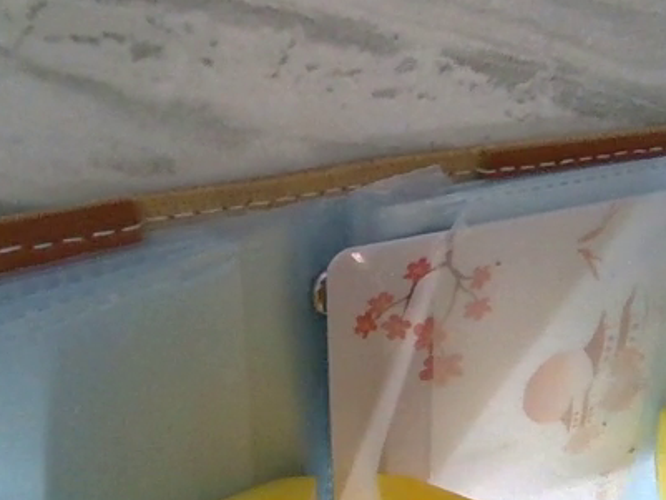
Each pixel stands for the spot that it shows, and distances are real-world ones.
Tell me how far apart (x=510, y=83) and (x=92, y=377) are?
63mm

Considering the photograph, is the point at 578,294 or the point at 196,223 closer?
the point at 196,223

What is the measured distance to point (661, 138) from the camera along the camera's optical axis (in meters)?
0.09

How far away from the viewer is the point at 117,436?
0.08m

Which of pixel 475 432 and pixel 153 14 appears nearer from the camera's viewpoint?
pixel 153 14

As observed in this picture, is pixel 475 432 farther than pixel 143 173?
Yes

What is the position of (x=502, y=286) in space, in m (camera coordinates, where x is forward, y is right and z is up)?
(0.091, 0.024, -0.005)

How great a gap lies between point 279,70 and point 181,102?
0.01m

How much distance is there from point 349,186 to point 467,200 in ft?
0.05

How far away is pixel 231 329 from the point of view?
0.08 m

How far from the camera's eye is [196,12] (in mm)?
69

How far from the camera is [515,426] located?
0.10 m

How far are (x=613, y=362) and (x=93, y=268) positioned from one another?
82mm

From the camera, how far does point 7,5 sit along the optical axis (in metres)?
0.06

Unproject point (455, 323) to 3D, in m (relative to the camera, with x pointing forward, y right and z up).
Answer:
(0.090, 0.017, -0.010)

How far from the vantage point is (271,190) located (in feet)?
0.25

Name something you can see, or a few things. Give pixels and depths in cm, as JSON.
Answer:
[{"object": "pale credit card", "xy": [527, 349], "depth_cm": 9.7}]

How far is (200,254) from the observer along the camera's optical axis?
7.5cm
